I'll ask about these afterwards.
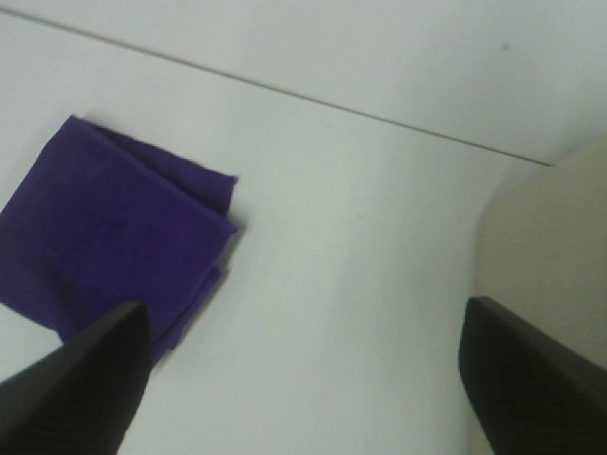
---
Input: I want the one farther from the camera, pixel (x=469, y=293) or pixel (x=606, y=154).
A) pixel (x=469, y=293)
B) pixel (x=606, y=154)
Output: A
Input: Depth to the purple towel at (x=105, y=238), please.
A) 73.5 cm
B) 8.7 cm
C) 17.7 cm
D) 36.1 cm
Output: D
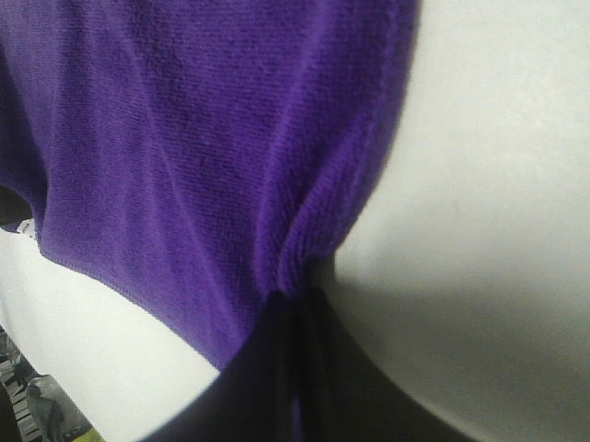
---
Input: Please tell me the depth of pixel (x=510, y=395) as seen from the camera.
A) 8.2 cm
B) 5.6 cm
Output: A
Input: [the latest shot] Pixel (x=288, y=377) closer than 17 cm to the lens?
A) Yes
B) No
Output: A
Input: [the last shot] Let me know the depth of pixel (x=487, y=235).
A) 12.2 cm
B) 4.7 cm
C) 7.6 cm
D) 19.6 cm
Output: C
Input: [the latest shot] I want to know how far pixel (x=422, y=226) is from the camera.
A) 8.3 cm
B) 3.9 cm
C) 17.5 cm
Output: A
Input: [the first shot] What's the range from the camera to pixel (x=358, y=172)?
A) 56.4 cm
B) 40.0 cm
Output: B
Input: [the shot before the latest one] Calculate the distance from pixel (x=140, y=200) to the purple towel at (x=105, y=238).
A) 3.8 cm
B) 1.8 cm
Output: A
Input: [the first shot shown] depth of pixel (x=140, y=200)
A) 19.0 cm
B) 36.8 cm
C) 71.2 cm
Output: B
